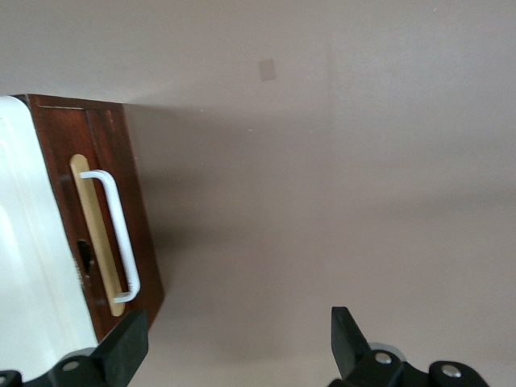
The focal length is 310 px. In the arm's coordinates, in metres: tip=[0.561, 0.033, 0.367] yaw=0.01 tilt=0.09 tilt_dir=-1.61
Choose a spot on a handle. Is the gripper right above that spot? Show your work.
Handle: pixel (122, 234)
Spot straight below the gripper: (252, 172)
Gap right in the image: about -0.173 m
Gap up in the image: about -0.058 m
Image right, in the arm's axes = (cos(yaw), sin(yaw)) = (cos(0.01), sin(0.01)) = (1.000, 0.010)
Image up, in the arm's axes = (-sin(yaw), cos(yaw)) = (-0.010, 1.000)
Move = gap right * image right + gap up * image up = -0.173 * (1.000, 0.010) + (-0.058) * (-0.010, 1.000) = (-0.172, -0.060) m
Goal = tip + move = (0.561, 0.033) + (-0.172, -0.060) = (0.389, -0.027) m
Length of the move = sqrt((-0.172)^2 + (-0.060)^2) = 0.182 m
Lined up (within 0.02 m)? 0.182 >= 0.02, so no
